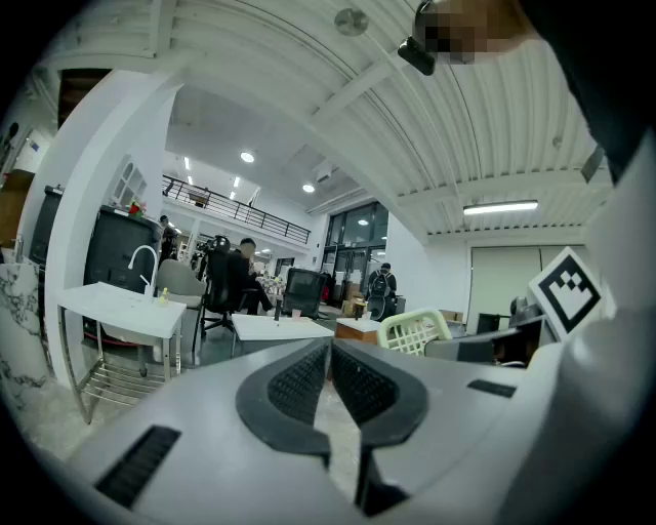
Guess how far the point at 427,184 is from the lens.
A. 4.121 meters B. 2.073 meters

B. 2.073 meters

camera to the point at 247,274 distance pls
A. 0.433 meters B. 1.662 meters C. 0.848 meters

B. 1.662 meters

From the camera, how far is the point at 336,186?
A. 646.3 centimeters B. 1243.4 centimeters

A. 646.3 centimeters

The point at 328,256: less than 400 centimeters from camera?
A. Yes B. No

B. No

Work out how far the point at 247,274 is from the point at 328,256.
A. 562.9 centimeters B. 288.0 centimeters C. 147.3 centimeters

A. 562.9 centimeters

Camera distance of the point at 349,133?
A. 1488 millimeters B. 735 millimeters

A. 1488 millimeters

